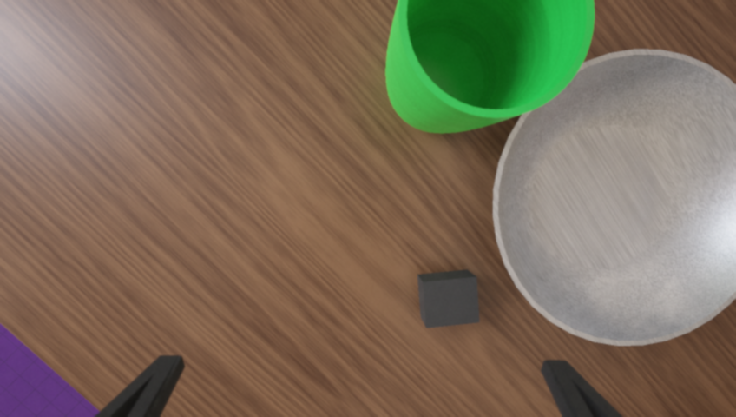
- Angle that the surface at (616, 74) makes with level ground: 52 degrees
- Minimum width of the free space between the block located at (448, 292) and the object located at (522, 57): 88 mm
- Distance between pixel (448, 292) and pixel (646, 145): 162 mm
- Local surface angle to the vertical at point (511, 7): 3 degrees
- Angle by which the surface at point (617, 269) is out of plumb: 62 degrees
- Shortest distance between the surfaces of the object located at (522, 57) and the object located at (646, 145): 11 mm
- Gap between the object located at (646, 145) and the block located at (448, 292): 21 mm
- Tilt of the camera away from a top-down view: 5 degrees
